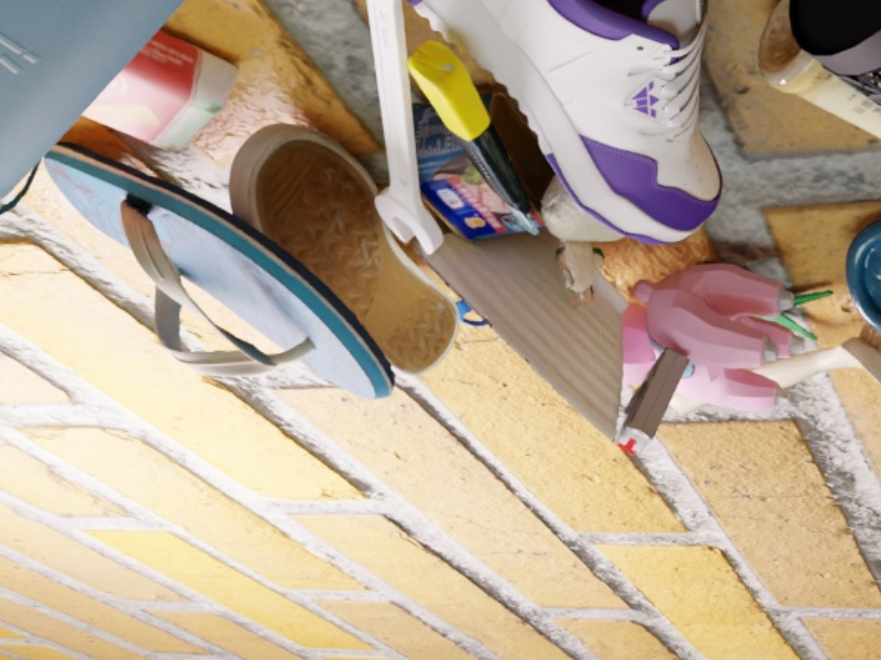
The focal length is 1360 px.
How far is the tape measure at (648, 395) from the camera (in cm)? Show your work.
Opposite edges: (676, 350), (623, 452)
Physical span across the view ≈ 7.3 cm
Span in the image = √((676 - 623)² + (452 - 350)²) = 115 px
Distance = focal length · physical span / span in the image = 1360 · 7.3 / 115 = 86.3 cm
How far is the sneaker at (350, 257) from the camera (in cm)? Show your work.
Opposite edges: (246, 140), (453, 338)
Physical span across the view ≈ 18.5 cm
Span in the image = √((453 - 246)² + (338 - 140)²) = 286 px
Distance = focal length · physical span / span in the image = 1360 · 18.5 / 286 = 88.0 cm
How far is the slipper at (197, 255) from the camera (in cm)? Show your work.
Opposite edges: (53, 147), (392, 375)
Physical span across the view ≈ 24.3 cm
Span in the image = √((392 - 53)² + (375 - 147)²) = 409 px
Distance = focal length · physical span / span in the image = 1360 · 24.3 / 409 = 80.8 cm
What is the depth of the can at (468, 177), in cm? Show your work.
Opposite edges: (416, 102), (521, 234)
Physical span across the view ≈ 9.7 cm
Span in the image = √((521 - 416)² + (234 - 102)²) = 169 px
Distance = focal length · physical span / span in the image = 1360 · 9.7 / 169 = 78.1 cm
